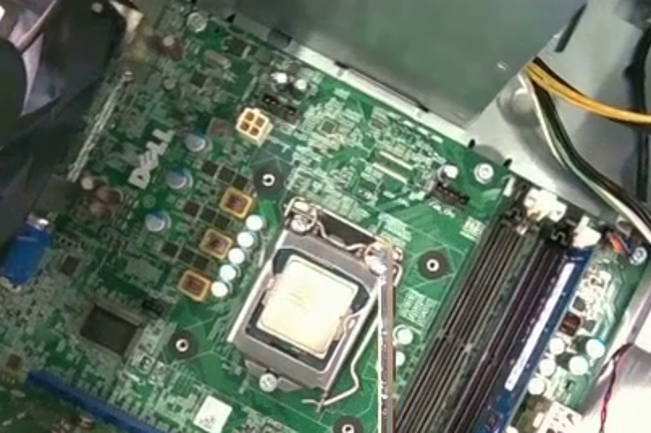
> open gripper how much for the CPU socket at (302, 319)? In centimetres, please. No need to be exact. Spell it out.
five centimetres
